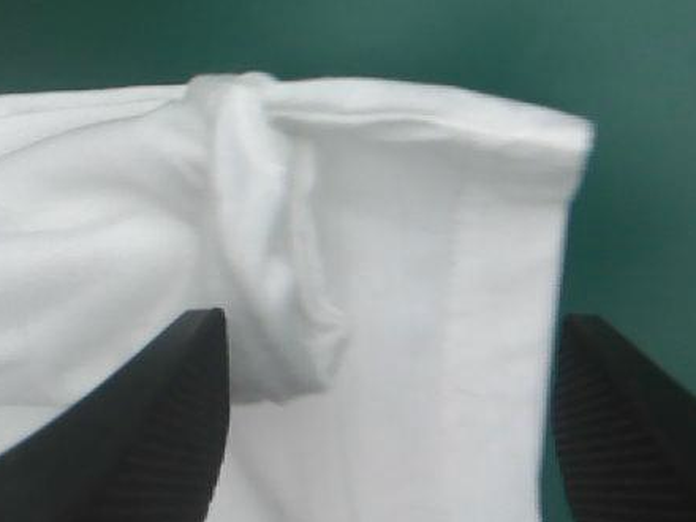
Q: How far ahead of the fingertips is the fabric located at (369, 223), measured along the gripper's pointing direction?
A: approx. 0.057 m
